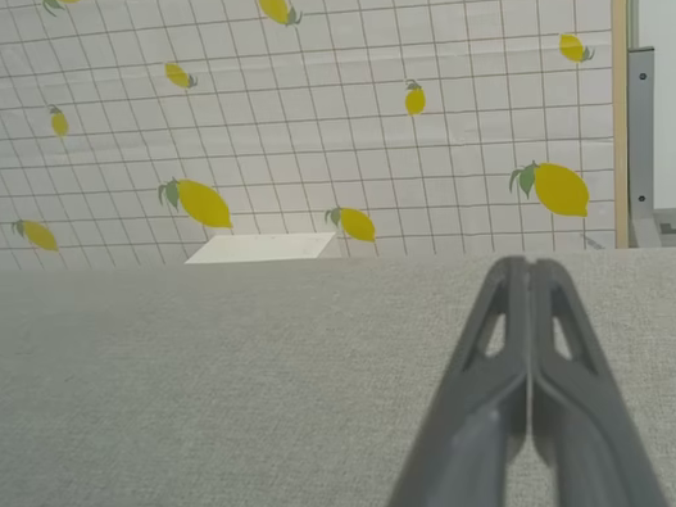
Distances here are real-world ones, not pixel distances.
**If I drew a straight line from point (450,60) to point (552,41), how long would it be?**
14.5 cm

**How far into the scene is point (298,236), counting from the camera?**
109.0 cm

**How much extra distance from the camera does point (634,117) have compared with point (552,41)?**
15.5 cm

